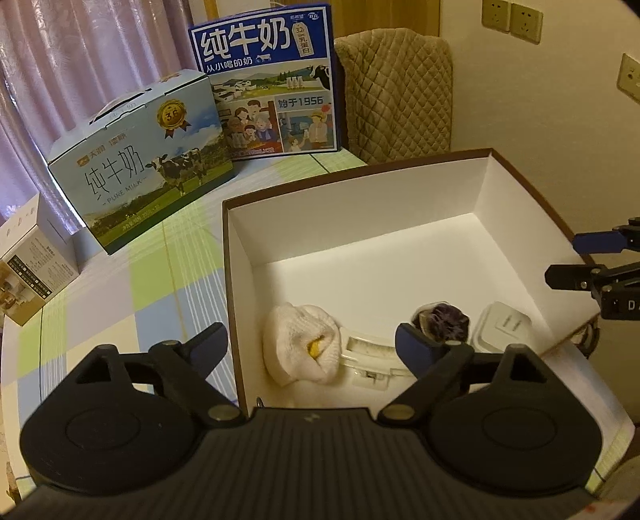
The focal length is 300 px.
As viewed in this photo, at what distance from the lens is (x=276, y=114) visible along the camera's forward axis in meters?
0.476

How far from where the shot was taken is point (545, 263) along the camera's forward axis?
0.271m

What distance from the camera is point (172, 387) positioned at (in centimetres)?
6.8

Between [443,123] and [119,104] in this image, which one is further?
[443,123]

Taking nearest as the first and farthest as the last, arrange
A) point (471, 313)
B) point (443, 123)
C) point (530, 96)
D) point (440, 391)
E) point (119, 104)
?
1. point (440, 391)
2. point (471, 313)
3. point (119, 104)
4. point (530, 96)
5. point (443, 123)

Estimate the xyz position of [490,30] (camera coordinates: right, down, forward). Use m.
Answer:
(0.451, -0.570, 0.490)

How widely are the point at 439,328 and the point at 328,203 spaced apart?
0.180 m

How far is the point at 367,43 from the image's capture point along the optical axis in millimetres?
515

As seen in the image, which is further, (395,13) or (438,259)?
(395,13)

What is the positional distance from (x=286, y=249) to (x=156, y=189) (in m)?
0.245

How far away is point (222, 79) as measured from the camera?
1.373ft

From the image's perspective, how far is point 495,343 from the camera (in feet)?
0.833

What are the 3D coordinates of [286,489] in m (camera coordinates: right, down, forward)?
(-0.004, 0.040, 0.039)

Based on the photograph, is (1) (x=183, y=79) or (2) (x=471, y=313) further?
(1) (x=183, y=79)

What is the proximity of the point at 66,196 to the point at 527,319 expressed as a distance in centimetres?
61.6

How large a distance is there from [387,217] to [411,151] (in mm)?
501

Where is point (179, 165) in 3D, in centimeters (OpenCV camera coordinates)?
(-21.2, -14.3, 43.0)

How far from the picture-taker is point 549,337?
0.883ft

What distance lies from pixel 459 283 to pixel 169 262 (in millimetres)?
401

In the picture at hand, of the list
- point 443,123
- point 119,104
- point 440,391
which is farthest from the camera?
point 443,123

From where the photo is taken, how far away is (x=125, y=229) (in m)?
0.424

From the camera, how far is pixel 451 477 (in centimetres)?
3.8

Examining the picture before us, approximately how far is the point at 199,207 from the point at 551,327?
556mm
